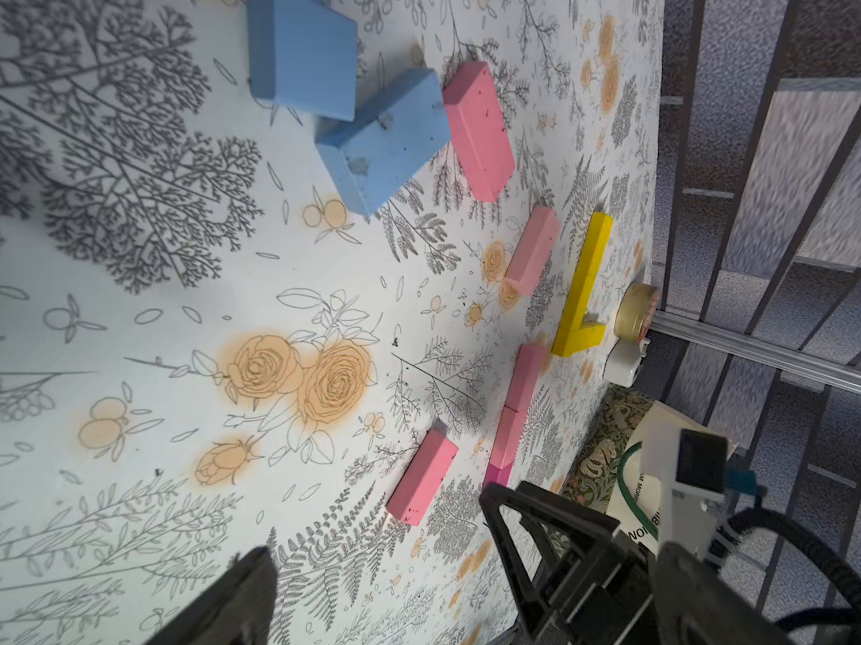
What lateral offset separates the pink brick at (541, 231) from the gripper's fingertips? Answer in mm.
Maybe 62 millimetres right.
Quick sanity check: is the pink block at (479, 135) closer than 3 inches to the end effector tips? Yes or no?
No.
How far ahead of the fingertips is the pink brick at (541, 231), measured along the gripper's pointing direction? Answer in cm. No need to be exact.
It's 24 centimetres.
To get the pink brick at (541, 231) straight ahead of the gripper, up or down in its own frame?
In the end effector's frame, the vertical direction toward the pink brick at (541, 231) is up.
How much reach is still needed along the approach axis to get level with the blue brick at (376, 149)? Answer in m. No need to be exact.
0.11 metres.
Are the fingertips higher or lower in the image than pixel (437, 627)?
In the image, the fingertips appear higher than pixel (437, 627).
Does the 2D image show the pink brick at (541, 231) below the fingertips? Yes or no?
No.
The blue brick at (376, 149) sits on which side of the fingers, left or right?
For the blue brick at (376, 149), it's left.
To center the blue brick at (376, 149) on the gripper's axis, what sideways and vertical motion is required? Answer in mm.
The gripper should go 33 millimetres left and 83 millimetres up.
